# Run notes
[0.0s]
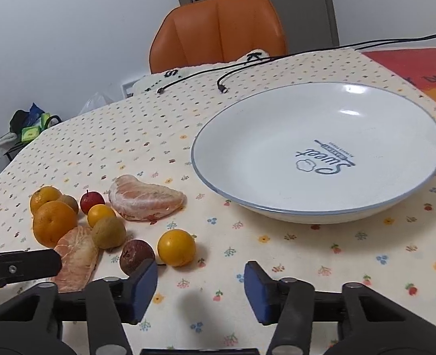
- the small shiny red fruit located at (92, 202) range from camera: 26.7 centimetres
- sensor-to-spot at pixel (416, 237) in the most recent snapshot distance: 16.2 centimetres
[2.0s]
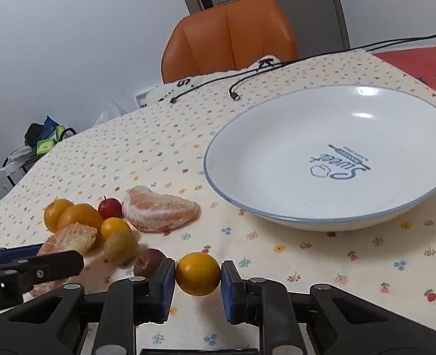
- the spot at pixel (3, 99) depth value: 175.9 centimetres
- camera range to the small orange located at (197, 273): 13.2 centimetres
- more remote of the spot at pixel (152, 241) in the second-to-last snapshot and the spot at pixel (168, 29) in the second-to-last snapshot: The spot at pixel (168, 29) in the second-to-last snapshot
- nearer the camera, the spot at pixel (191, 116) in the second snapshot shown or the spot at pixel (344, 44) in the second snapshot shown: The spot at pixel (191, 116) in the second snapshot shown
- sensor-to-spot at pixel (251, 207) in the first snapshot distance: 17.3 centimetres
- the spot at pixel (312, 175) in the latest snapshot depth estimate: 23.8 centimetres
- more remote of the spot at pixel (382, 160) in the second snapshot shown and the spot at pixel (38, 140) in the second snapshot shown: The spot at pixel (38, 140) in the second snapshot shown
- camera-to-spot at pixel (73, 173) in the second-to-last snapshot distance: 36.9 centimetres
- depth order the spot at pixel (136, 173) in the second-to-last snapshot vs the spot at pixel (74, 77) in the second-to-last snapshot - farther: The spot at pixel (74, 77) in the second-to-last snapshot
